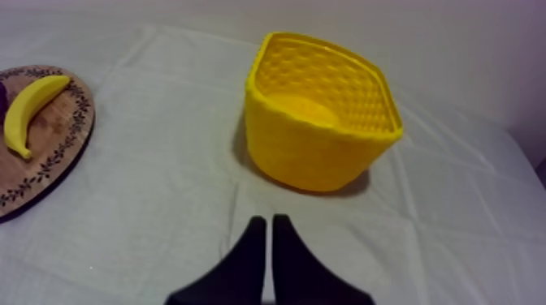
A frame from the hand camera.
If the camera had to face away from the banana, which way would it rotate, left or right? -> Right
For a narrow frame that holds only half the photo, right or left, which half should go in so the part of the round wooden board located at (61,124) is excluded? -> Right
Which side edge of the image, right or left, would the banana reach if pushed sideways along the longest route out? -> Right
